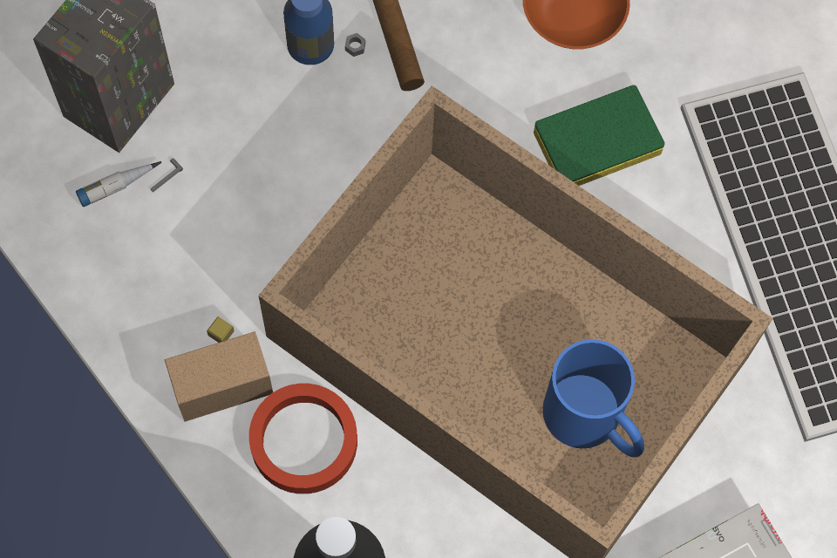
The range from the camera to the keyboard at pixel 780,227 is 1.78m.
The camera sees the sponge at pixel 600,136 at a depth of 1.80m.
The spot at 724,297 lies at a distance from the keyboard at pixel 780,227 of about 0.17m.
